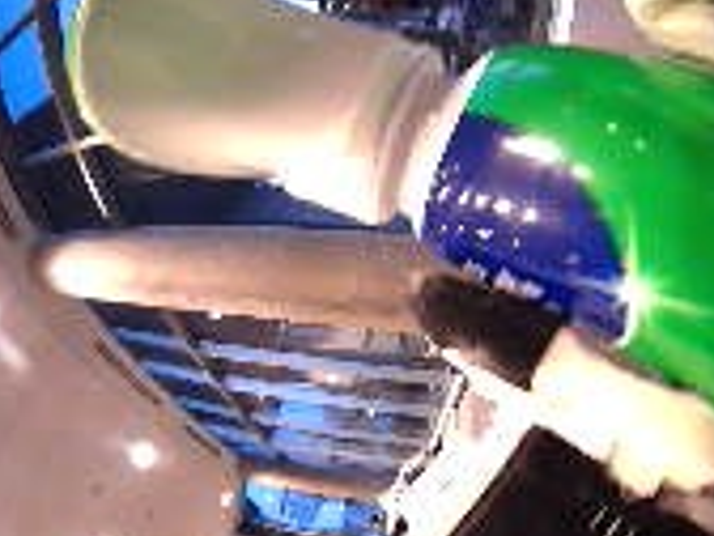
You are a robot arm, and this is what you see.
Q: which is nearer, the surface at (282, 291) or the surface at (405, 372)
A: The surface at (282, 291).
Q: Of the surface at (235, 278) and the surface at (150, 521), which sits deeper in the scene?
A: The surface at (150, 521).
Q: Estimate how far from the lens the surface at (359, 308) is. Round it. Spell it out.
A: Six feet.
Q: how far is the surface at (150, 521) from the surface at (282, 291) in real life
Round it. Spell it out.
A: Fifteen feet.
